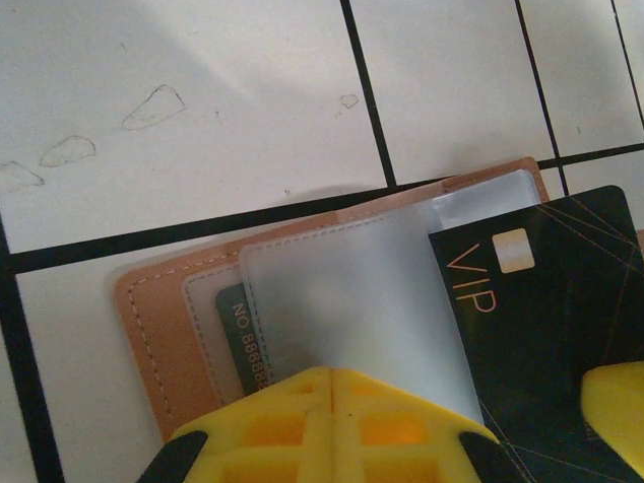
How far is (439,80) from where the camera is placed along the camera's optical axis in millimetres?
144

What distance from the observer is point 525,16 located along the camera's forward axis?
18.1 centimetres

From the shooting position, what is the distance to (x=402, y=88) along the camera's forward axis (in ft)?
0.440

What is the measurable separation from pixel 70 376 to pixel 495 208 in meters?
0.132

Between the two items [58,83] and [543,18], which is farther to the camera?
[543,18]

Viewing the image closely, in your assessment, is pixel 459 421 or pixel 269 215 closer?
pixel 459 421

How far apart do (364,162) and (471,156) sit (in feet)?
0.165

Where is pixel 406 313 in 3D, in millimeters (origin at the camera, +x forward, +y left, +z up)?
(110, -23, -20)

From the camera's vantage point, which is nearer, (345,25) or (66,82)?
(66,82)

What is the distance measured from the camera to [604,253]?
0.102m

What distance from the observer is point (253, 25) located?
0.109 meters

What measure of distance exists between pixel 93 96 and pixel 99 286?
1.62 inches

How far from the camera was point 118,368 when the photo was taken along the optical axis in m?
0.081

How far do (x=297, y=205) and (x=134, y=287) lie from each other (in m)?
0.045

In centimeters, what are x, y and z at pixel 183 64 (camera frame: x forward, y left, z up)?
(9.7, 3.4, 4.3)

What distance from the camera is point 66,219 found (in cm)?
8.0

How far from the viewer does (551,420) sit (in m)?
0.108

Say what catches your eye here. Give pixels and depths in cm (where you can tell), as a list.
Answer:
- clear sleeve (355,302)
- green card (240,333): 9.2 cm
